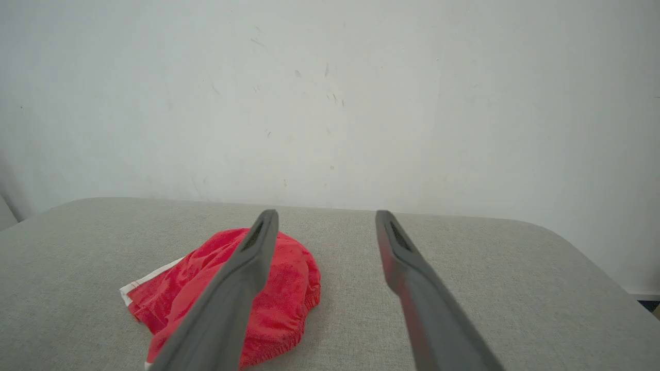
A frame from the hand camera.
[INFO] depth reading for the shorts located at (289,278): 23.8 cm
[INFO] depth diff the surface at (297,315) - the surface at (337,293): -6.2 cm
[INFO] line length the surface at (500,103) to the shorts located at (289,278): 53.4 cm
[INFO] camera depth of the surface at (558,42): 44.9 cm
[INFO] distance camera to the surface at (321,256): 35.2 cm
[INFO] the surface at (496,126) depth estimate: 52.6 cm
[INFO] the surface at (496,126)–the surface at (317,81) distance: 38.9 cm
